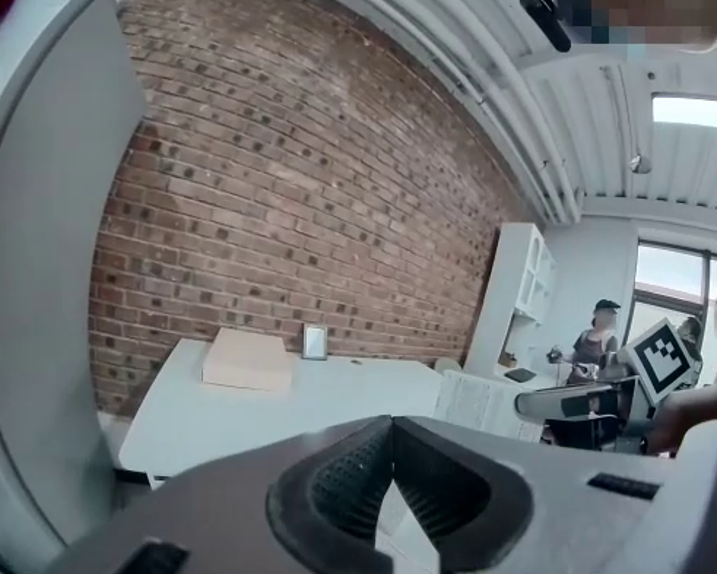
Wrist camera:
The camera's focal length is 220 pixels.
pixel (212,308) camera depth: 74.9 centimetres
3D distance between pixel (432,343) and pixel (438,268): 50.4 centimetres
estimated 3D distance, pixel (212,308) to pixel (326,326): 46.9 centimetres
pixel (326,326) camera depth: 98.1 centimetres
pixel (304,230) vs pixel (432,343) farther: pixel (432,343)
